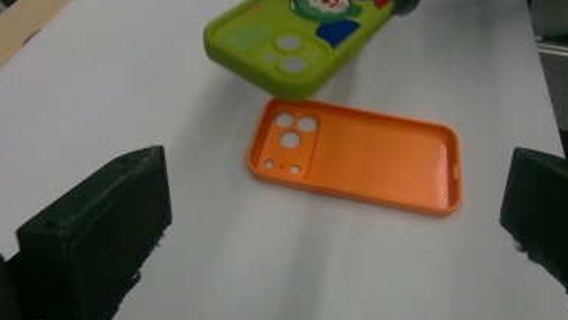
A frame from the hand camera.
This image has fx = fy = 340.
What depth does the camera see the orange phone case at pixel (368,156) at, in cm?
Maybe 26.1 cm.
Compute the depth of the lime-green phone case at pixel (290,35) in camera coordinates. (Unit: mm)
Looks like 192 mm.
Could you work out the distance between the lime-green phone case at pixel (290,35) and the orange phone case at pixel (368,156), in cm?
Somewhere around 11.5 cm.
